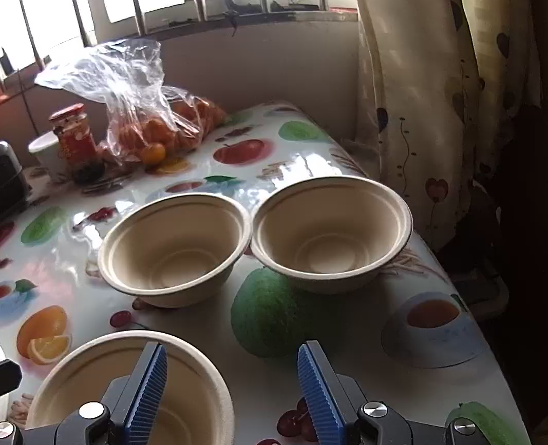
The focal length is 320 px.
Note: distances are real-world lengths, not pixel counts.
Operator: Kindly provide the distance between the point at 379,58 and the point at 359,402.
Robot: 52.7 centimeters.
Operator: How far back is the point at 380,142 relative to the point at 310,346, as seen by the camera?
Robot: 40.3 centimeters.
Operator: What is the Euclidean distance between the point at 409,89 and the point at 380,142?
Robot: 10.9 centimeters.
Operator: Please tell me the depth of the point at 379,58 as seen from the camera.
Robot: 46.1 centimeters.
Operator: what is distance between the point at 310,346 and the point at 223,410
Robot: 6.6 centimeters.
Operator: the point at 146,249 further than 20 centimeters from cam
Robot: Yes.
